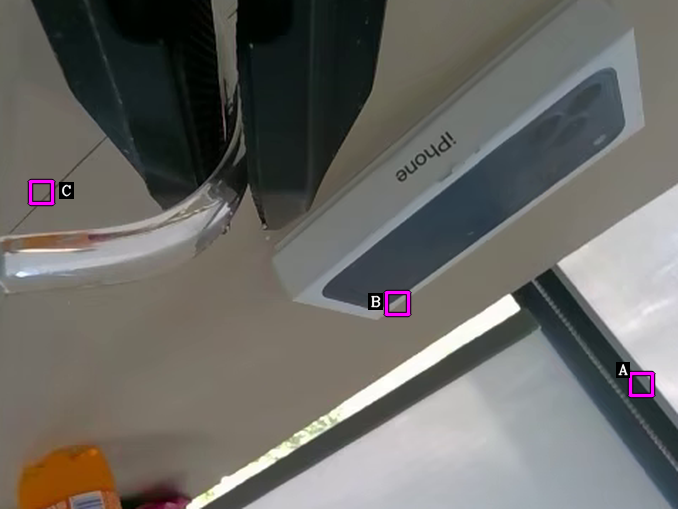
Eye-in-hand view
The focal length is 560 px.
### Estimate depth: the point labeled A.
Approximately 60.7 cm.

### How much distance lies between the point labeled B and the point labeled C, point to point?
Approximately 21.2 cm.

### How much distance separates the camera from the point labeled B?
Approximately 34.4 cm.

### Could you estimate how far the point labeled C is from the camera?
Approximately 19.5 cm.

